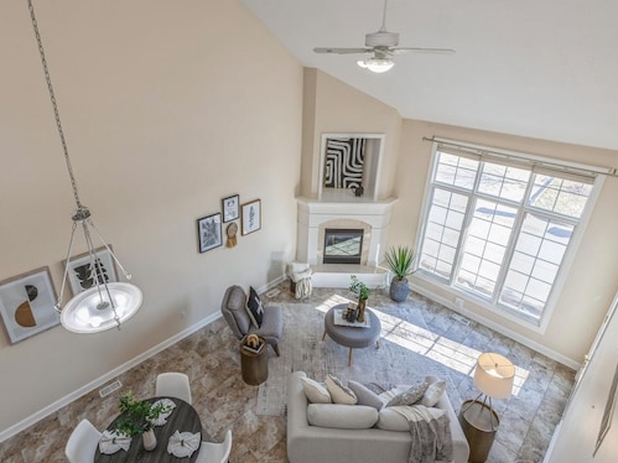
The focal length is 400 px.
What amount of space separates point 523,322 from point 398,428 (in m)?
3.54

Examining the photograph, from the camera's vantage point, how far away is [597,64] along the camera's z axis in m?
3.40

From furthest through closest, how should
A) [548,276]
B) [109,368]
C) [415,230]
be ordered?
[415,230]
[548,276]
[109,368]

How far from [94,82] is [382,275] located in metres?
5.58

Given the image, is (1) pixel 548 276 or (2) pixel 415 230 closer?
(1) pixel 548 276

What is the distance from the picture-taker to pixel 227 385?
210 inches

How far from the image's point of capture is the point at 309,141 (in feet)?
22.9

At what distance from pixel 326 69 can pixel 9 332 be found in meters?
5.52

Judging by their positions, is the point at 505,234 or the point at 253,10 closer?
the point at 253,10

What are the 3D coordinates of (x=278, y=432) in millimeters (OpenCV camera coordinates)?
(-382, 2422, 4734)

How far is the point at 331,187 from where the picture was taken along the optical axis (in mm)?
7847

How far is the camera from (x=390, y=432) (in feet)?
13.4

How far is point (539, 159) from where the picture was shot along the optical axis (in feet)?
18.9

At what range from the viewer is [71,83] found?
3936mm

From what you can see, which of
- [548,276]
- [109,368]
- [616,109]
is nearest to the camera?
[616,109]

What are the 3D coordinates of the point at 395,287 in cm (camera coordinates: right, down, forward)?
(153, 102, 733)

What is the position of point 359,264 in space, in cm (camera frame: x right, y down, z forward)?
(96, 65, 788)

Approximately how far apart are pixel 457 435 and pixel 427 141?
453cm

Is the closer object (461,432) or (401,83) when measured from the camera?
(461,432)

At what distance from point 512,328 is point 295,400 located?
163 inches

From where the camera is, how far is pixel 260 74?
19.1ft

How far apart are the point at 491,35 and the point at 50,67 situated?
4045 mm

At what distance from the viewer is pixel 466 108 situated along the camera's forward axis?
5454 mm
